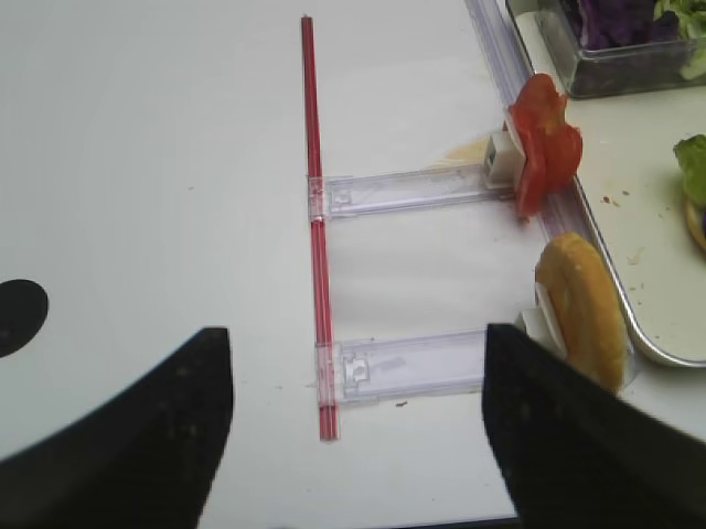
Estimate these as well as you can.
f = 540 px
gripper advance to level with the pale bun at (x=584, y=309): 5.0 in
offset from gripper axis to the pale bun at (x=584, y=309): Right 4.4 in / down 2.2 in
